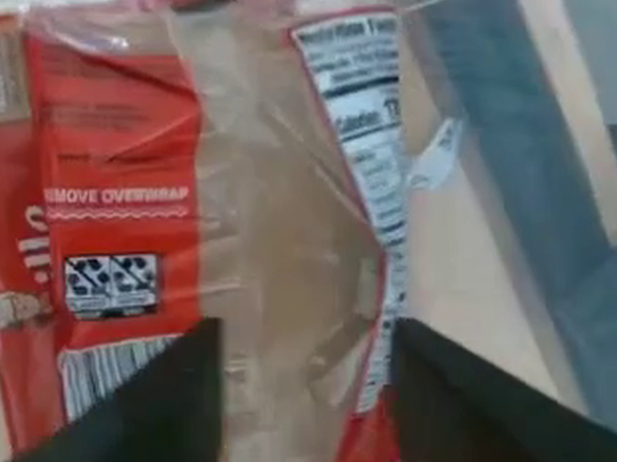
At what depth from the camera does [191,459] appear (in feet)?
0.24

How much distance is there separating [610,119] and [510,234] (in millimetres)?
54

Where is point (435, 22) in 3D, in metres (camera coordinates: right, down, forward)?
(0.040, -0.067, 0.211)

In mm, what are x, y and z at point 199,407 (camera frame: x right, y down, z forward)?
(-14, 22, 78)

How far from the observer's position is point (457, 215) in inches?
8.84

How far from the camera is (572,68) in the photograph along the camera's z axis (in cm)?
22.7

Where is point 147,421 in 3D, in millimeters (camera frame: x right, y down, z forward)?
(-17, 20, 67)

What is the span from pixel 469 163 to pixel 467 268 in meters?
0.04

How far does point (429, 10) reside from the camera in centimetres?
20.9

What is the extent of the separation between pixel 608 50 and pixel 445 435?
0.632ft

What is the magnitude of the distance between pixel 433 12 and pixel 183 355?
0.528 feet

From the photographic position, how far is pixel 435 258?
0.22 m

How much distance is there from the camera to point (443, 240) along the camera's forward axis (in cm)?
22.4

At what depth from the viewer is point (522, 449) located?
0.216 ft

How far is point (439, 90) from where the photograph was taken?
0.21 metres

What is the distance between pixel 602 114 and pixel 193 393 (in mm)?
205

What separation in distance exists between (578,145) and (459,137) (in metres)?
0.05

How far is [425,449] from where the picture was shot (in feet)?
0.29
